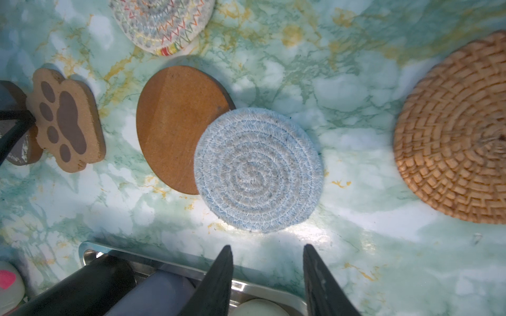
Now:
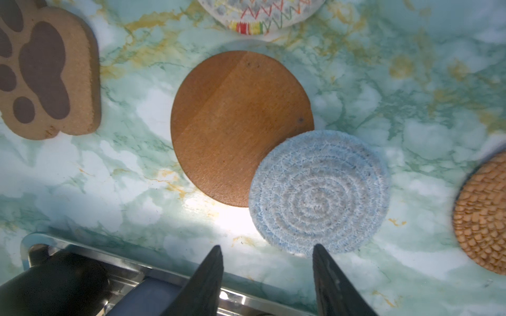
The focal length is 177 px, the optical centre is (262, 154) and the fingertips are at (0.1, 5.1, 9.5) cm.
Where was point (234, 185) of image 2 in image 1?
[189, 176]
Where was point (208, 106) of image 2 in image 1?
[156, 117]
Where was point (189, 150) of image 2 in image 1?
[153, 155]
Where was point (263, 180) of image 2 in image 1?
[200, 165]
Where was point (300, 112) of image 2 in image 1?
[216, 101]
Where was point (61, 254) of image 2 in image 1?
[103, 257]
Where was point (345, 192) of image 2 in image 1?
[272, 161]
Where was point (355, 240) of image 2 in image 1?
[301, 208]
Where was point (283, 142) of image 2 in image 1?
[206, 129]
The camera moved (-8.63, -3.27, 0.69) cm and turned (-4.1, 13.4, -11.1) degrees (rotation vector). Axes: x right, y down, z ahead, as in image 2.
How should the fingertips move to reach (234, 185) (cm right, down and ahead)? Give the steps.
Same point in image 1: (189, 176)
Lens distortion: small
Without the rotation = (189, 176) rotated by (4.1, -13.4, 11.1) degrees = (133, 145)
Parallax in x = 133 - 234 = -101 px
Pixels from centre = 133 - 262 = -129 px
Depth = (focal length × move right - pixels from centre × move ahead) / parallax = (177 × (-8.63) - (-129) × 0.69) / (-101) = (-1527.51 - (-89.01)) / (-101) = -1438.5 / (-101) = 14.2 cm
Right of the camera ≈ -2.2 cm
Down from the camera ≈ 2.3 cm
Offset = (right, down, depth) - fingertips = (-2.2, 2.3, 14.2) - (0.1, 5.1, 9.5) = (-2.3, -2.8, 4.7) cm
If I closed now, would that point be between the fingertips? no
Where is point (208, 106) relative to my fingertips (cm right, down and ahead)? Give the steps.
Same point in image 1: (156, 117)
Lens distortion: small
Without the rotation = (156, 117) rotated by (4.1, -13.4, 11.1) degrees = (99, 66)
Parallax in x = 99 - 208 = -109 px
Pixels from centre = 99 - 262 = -163 px
Depth = (focal length × move right - pixels from centre × move ahead) / parallax = (177 × (-8.63) - (-163) × 0.69) / (-109) = (-1527.51 - (-112.47)) / (-109) = -1415.04 / (-109) = 13.0 cm
Right of the camera ≈ -4.0 cm
Down from the camera ≈ -3.3 cm
Offset = (right, down, depth) - fingertips = (-4.0, -3.3, 13.0) - (0.1, 5.1, 9.5) = (-4.1, -8.4, 3.5) cm
If I closed now, would that point be between the fingertips? no
